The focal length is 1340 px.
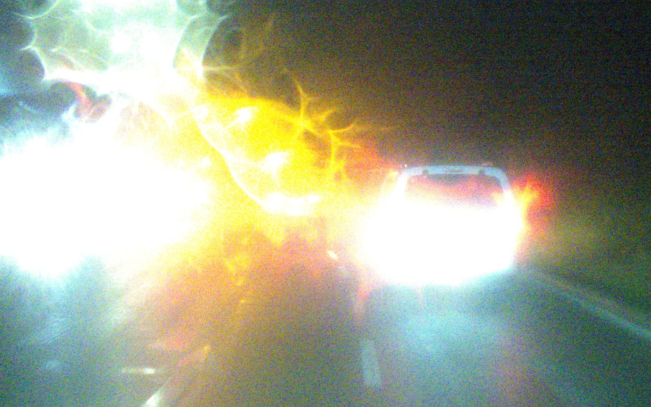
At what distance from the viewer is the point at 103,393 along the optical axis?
10.0 metres

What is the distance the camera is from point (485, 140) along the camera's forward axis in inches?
654

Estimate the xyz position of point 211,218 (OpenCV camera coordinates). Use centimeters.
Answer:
(-491, 64, 5765)

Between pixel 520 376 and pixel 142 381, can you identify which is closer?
pixel 142 381

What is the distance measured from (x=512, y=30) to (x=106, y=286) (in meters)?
38.1

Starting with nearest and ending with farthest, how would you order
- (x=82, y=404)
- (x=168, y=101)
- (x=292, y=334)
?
(x=82, y=404) < (x=292, y=334) < (x=168, y=101)

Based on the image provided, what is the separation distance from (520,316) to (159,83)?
38.1 meters

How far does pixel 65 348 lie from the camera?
42.6ft

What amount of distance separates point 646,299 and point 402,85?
16.2 feet

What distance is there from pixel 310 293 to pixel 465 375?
211cm

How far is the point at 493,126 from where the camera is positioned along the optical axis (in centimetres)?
1636

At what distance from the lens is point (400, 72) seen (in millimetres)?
16209

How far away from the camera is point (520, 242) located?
1631 cm

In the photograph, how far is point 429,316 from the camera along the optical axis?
16218 millimetres

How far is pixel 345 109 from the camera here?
16392 mm

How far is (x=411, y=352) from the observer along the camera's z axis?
16160 mm

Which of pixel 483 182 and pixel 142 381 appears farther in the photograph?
pixel 483 182

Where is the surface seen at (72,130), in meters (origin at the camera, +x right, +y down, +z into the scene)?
(-9.90, -2.81, 52.25)

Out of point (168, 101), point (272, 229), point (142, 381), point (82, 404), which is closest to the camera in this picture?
point (82, 404)

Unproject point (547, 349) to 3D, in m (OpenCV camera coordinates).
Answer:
(2.68, 1.75, 16.20)

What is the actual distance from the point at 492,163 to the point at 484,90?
90 cm

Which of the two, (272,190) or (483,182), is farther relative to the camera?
(272,190)

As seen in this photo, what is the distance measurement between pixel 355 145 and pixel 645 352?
4.69 m
